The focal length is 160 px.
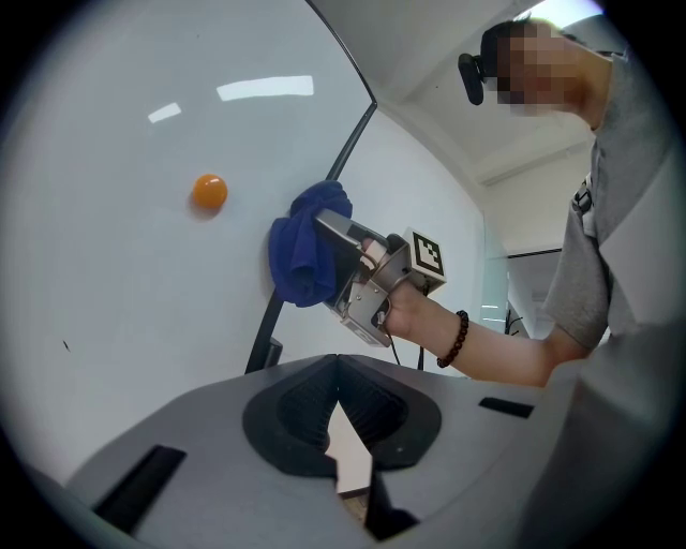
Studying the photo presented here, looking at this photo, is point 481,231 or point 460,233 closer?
point 460,233

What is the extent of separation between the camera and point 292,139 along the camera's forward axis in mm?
174

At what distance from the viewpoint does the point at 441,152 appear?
123.8 cm

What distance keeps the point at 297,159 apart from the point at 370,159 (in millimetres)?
760

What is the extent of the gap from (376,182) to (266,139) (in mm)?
725

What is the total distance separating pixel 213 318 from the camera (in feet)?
0.45

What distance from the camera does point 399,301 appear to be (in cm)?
18.0

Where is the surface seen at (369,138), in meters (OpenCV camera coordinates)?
(0.157, -0.798, 0.773)

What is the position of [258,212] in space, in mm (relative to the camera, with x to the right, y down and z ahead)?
(-93, -70, 162)

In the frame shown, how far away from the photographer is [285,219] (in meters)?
0.19

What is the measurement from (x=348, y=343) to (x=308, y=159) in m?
0.60

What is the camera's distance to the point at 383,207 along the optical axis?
0.74 meters

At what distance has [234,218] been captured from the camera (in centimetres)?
14.2

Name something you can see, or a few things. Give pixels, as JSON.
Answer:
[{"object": "cloth", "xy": [302, 252]}]

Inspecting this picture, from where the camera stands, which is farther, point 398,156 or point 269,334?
point 398,156

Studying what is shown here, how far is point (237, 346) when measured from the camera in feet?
0.53

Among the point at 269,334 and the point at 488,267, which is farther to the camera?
the point at 488,267

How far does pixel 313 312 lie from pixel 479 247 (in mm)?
1649
